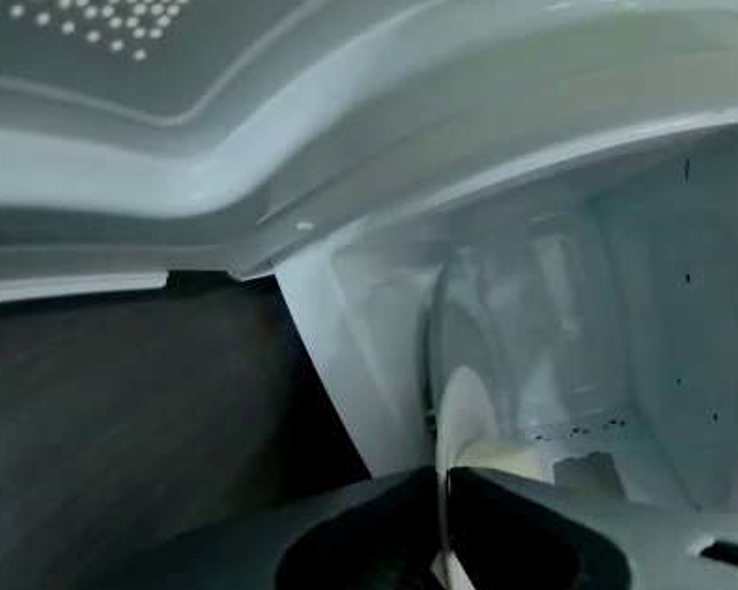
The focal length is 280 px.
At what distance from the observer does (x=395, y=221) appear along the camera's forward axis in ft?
0.323

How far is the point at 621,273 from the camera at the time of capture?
22.9 cm

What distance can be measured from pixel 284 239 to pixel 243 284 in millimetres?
48

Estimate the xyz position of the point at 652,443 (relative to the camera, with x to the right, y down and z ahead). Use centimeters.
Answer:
(31.0, 16.2, 18.6)

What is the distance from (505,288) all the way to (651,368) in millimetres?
201

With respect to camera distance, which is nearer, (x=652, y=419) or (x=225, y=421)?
(x=225, y=421)

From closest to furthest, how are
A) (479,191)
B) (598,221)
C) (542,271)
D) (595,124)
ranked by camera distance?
(595,124)
(479,191)
(598,221)
(542,271)

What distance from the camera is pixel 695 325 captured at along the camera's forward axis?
12.7 cm

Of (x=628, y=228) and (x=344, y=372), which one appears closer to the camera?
(x=344, y=372)

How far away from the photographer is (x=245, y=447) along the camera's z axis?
4.28 inches

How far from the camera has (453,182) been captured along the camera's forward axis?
82 millimetres

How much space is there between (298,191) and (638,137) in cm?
9.9

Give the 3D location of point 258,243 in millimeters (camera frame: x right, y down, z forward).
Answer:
(-37, -18, 97)

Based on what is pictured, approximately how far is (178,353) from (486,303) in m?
0.329

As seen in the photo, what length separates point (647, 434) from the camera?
0.202 m

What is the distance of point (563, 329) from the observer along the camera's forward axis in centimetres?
30.2

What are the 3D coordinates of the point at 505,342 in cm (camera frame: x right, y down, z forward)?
(18.1, 6.2, 34.4)

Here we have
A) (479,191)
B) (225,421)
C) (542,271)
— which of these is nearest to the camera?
(479,191)

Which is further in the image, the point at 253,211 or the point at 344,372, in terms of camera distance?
the point at 344,372

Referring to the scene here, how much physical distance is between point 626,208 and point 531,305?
0.170m

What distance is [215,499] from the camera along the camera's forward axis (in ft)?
0.292

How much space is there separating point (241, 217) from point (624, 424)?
0.425m

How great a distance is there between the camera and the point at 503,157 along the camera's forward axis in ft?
0.236
